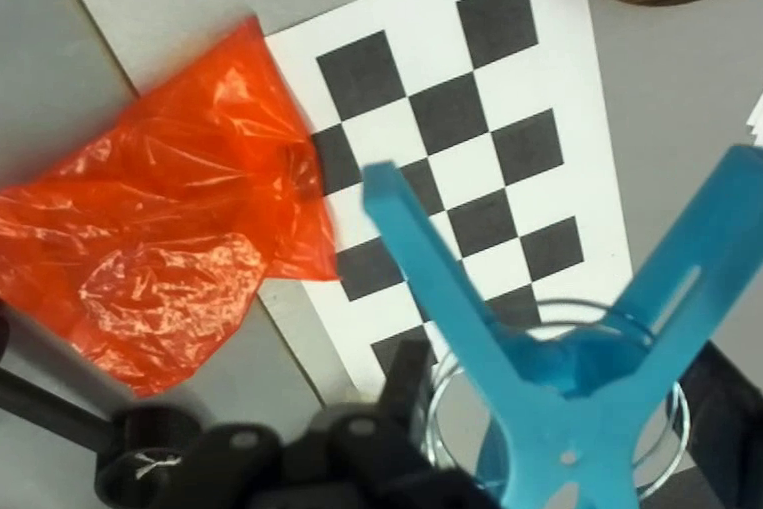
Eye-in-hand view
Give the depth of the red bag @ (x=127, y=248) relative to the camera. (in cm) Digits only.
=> 40.5
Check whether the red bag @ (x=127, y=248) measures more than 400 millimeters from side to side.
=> No.
